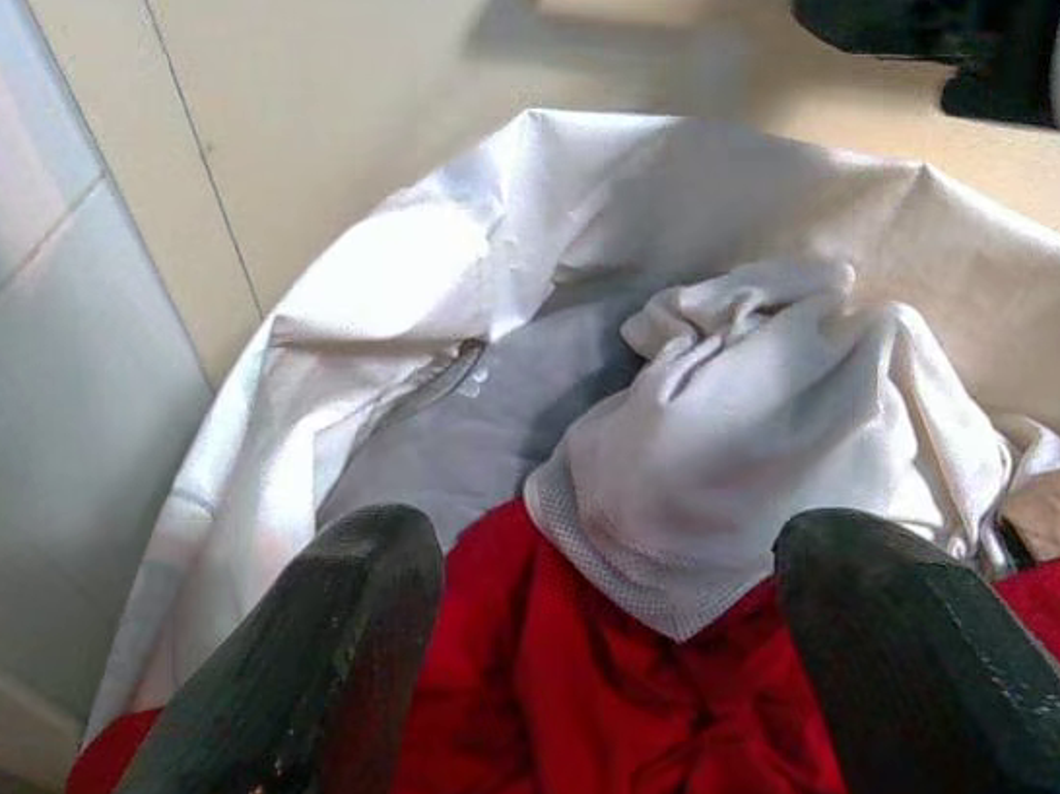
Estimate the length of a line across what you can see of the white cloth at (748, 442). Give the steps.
Actual size: about 18.8 cm
Endpoints: (528, 506), (959, 382)
Size in the image = sqrt((959 - 528)^2 + (506 - 382)^2) = 448 px
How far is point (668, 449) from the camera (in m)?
0.275
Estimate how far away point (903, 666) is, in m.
0.070
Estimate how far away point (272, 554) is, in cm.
29.1
